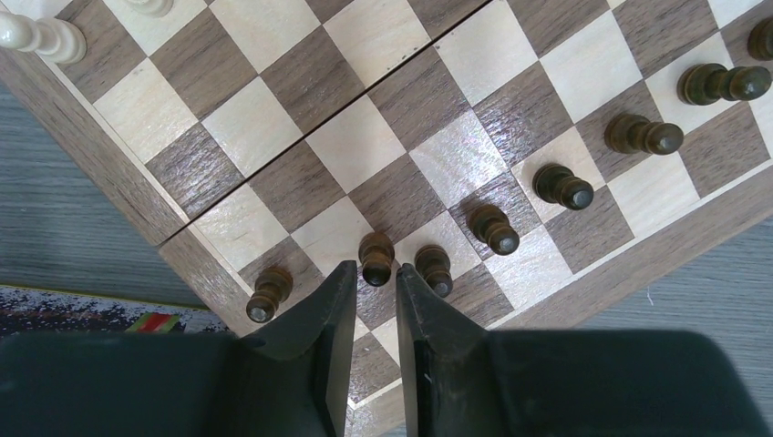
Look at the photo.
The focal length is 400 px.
Taken left-right from the claw, the tiny dark-brown wooden pawn seen at (274, 279) is located 4.2 centimeters to the left.
The dark pawn seen at (634, 136) is located 10.9 centimeters from the end effector's fingertips.
The checkered wooden chessboard seen at (218, 88) sits 15.2 centimeters from the camera.
Along the gripper's pointing direction, the tiny dark-brown wooden pawn seen at (274, 279) lies ahead of the fingertips by 0.7 centimeters.
To reach the checkered wooden chessboard seen at (218, 88), the hand has to go left.
